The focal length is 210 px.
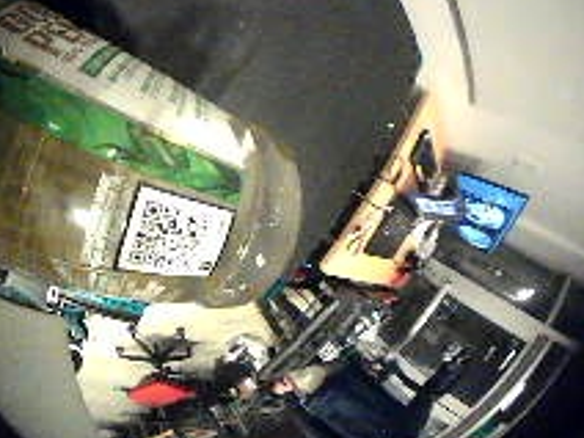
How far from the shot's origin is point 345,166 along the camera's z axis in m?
0.470

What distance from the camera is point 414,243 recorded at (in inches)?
42.97

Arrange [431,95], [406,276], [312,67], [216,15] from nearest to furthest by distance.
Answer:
1. [216,15]
2. [312,67]
3. [431,95]
4. [406,276]

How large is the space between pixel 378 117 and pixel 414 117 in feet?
0.891

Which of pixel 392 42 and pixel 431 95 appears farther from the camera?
pixel 431 95

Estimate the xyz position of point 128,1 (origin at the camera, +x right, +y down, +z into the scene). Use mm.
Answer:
(-215, -254, 111)

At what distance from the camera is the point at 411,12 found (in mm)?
349

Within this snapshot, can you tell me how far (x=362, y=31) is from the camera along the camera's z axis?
1.033 ft

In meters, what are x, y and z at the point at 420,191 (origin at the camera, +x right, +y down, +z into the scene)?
(0.554, -0.089, 0.815)

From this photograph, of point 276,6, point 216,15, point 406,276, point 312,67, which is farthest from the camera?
point 406,276

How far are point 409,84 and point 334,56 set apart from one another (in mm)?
334

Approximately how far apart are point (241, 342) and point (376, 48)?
263.0cm

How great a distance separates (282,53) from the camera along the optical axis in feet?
0.857

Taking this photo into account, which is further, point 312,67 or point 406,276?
point 406,276

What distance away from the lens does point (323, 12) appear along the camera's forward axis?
25.2 centimetres

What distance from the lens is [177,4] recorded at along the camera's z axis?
0.147m

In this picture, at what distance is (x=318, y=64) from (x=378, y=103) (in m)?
0.221

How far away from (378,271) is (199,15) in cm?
105.8

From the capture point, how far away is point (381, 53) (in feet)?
1.225

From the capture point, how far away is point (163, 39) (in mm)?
168

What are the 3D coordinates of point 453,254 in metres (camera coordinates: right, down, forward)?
(1.585, 0.461, 1.800)

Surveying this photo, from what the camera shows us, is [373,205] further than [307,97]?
Yes

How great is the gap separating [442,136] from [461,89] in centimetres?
32.4
